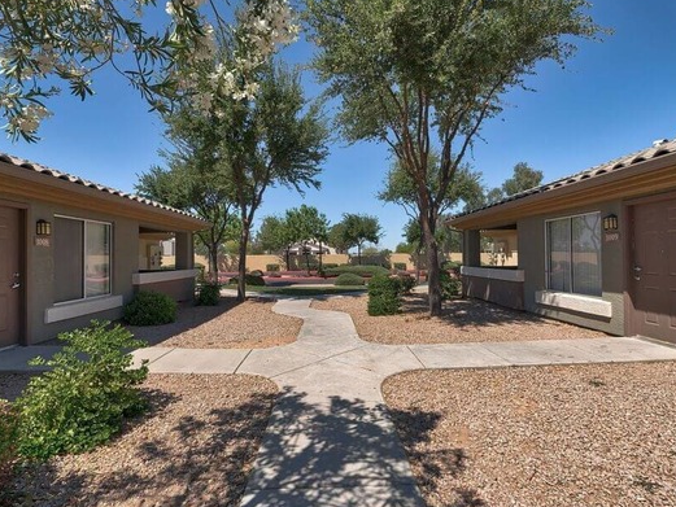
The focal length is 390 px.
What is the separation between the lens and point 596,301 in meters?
7.81

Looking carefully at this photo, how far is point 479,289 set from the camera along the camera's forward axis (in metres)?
13.5

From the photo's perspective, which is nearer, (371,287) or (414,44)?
(414,44)

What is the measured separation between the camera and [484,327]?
8.52 metres

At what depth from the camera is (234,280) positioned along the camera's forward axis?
25.3m

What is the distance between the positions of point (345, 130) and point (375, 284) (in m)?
4.63

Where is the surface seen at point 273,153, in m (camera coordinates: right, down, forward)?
(-2.30, -3.52, 13.79)

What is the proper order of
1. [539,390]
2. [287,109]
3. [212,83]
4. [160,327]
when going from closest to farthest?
[212,83]
[539,390]
[160,327]
[287,109]

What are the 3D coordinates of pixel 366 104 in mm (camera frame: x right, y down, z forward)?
(681, -3646, 9632)

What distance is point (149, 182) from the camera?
1905cm

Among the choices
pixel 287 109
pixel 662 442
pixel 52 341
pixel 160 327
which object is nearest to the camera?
pixel 662 442

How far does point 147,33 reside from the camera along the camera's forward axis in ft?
9.00

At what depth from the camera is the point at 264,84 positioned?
12.4 meters

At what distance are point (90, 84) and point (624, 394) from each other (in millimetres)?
6014

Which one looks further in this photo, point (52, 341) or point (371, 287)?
point (371, 287)

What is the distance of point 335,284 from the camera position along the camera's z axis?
25.5 m

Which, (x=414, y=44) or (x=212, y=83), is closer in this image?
(x=212, y=83)

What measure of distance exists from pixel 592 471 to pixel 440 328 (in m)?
5.41

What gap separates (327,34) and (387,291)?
6163 mm

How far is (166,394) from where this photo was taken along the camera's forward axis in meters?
4.43

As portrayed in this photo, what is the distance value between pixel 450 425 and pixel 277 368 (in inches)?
101

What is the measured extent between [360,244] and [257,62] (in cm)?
3845

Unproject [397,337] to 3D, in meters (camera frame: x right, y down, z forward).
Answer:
(1.12, 1.60, 7.56)
